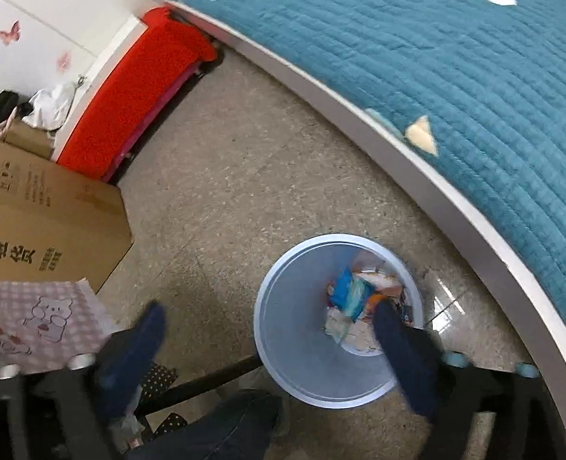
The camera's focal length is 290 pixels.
**Question:** For this image, determine the depth of the spot at (348, 168). Answer in centimetres. Number only.
**Answer:** 69.2

**Question:** For this image, determine the depth of the spot at (318, 430). Answer in centimetres. Number only.
**Answer:** 57.0

**Question:** For this image, determine the depth of the spot at (484, 364). Answer in centimetres. Number only.
**Answer:** 44.4

**Question:** For this image, determine the depth of the spot at (299, 295). Answer in centimetres. Number only.
**Answer:** 52.1

**Question:** For this image, determine the depth of the spot at (167, 197). Answer in centimetres. Number only.
**Answer:** 99.5

